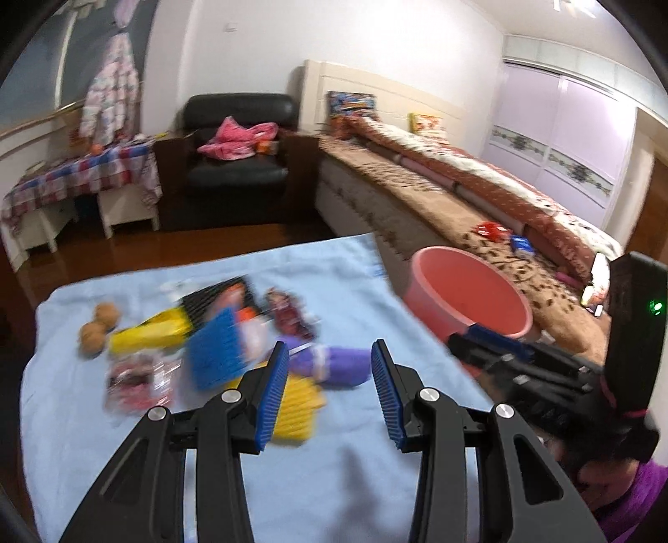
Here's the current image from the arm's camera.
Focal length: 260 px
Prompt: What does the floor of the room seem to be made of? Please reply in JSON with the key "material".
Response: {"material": "wood"}

Prompt: Depth reading at the pink bucket at column 459, row 288? Tell me briefly.
Response: Close to 47.7 cm.

Prompt: Give the range difference of point column 276, row 240 relative to point column 122, row 291. Tell me briefly.
Response: Roughly 108.6 cm farther from the camera.

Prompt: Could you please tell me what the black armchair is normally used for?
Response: Sitting and relaxing

Prompt: How much farther off is the black armchair at column 238, row 167 than the bed at column 439, row 196? Tell me briefly.
Response: Looks like 42.8 cm.

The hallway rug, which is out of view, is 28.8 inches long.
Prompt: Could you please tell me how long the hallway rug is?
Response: 28.8 inches

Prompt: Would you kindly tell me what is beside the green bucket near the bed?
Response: The bucket is pink, not green; the bed is beside it.

Prompt: Depth reading at the light blue cloth at column 342, row 284? Tell me briefly.
Response: Around 36.2 cm.

